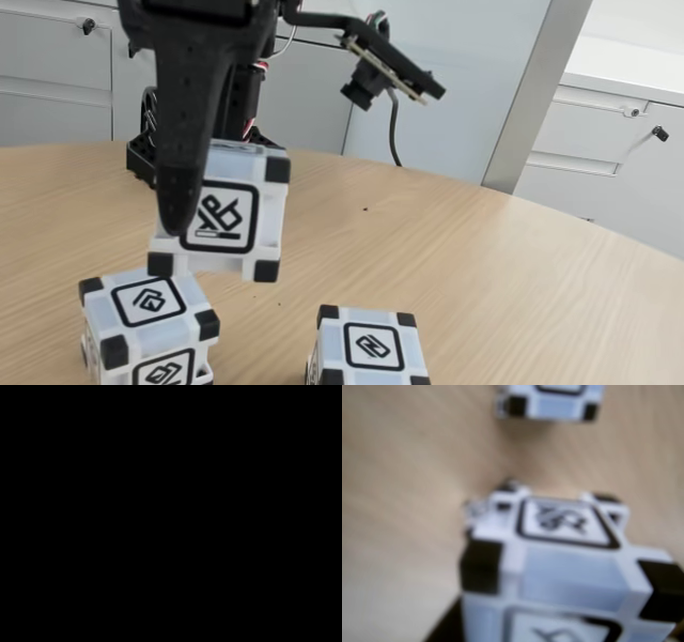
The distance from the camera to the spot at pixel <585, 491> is thirteen centimetres.
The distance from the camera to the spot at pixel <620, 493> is thirteen centimetres.
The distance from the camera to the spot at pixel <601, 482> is thirteen centimetres.
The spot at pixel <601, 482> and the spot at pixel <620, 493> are two centimetres apart.
